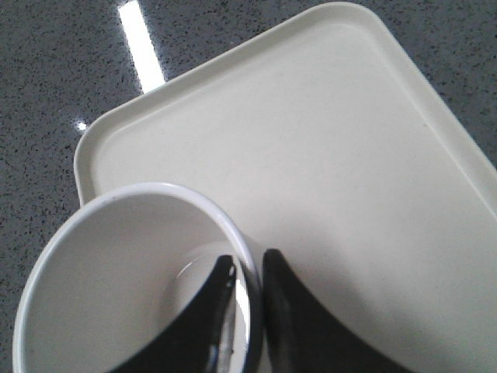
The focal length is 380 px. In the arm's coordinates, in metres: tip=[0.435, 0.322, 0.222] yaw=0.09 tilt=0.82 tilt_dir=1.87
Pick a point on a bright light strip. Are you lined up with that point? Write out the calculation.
Bright light strip: at (147, 66)
Going straight down, the gripper lands at: (295, 314)
Error right in the image ~ -0.100 m
Error up in the image ~ 0.183 m
Image right, in the arm's axes = (cos(yaw), sin(yaw)) = (cos(0.09), sin(0.09)) = (0.996, 0.090)
Image up, in the arm's axes = (-sin(yaw), cos(yaw)) = (-0.090, 0.996)
Move = error right * image right + error up * image up = -0.100 * (0.996, 0.090) + 0.183 * (-0.090, 0.996) = (-0.116, 0.173) m
New position = tip + move = (0.435, 0.322) + (-0.116, 0.173) = (0.319, 0.495) m
Distance to move = sqrt((-0.116)**2 + 0.173**2) = 0.208 m
Lined up (within 0.02 m)? 0.208 >= 0.02, so no
